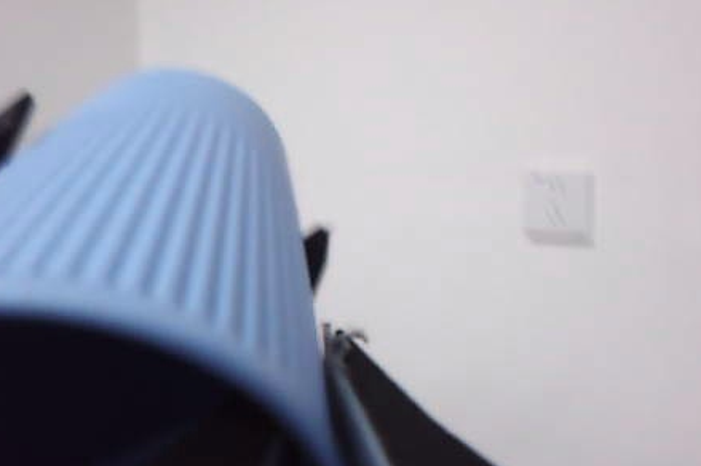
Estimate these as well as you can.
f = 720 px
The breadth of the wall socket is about 0.09 m.
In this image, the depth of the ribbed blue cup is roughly 0.10 m.
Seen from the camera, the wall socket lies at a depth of 0.91 m.
